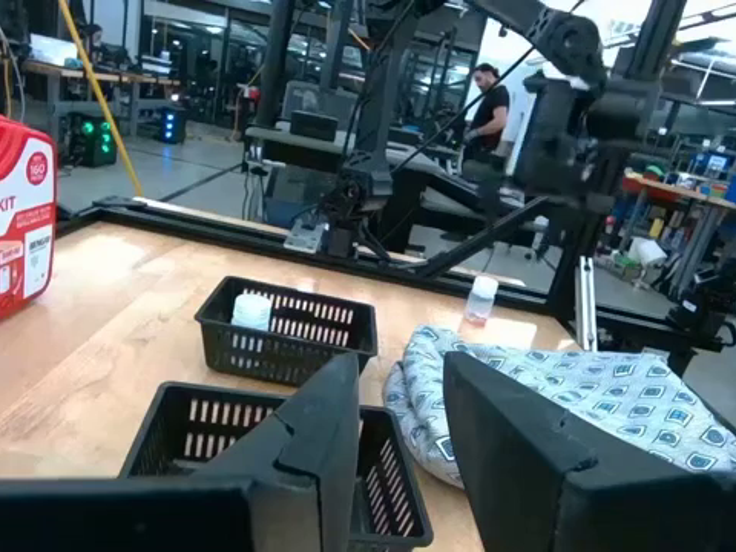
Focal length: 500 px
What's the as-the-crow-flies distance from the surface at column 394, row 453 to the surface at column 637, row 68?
Looks like 27.3 inches.
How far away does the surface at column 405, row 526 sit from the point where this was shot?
The surface at column 405, row 526 sits about 10.7 inches away.
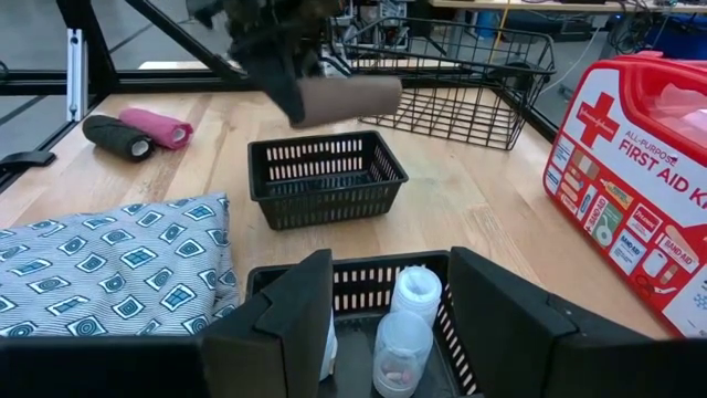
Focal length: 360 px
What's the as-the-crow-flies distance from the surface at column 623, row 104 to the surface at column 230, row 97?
Looks like 23.2 inches.
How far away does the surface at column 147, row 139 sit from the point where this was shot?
The surface at column 147, row 139 sits about 18.7 inches away.
